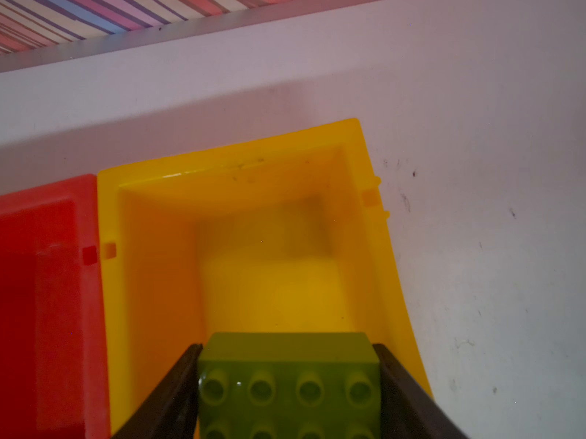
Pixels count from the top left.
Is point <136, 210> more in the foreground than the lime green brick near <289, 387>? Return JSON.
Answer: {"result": false}
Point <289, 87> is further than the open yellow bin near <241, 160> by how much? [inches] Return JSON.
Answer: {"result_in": 3.7}
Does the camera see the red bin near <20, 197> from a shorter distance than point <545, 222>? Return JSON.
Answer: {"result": true}
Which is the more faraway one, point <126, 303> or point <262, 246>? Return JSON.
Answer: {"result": "point <262, 246>"}
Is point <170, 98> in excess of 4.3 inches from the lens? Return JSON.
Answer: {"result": true}
